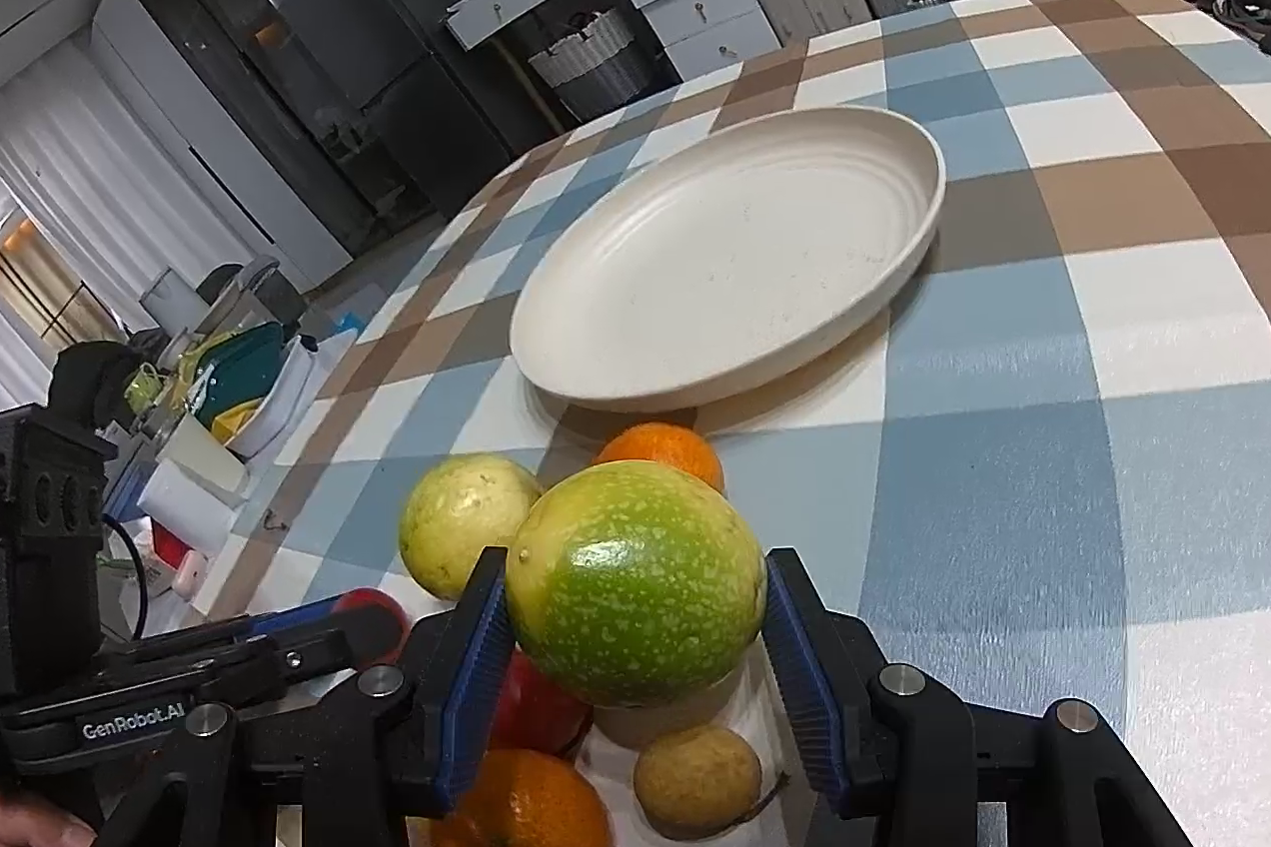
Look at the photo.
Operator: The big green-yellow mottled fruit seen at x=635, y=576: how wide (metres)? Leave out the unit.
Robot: 0.044
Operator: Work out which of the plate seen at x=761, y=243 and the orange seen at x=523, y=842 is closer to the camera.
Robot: orange
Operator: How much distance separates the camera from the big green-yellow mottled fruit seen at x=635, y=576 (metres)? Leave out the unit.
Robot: 0.091
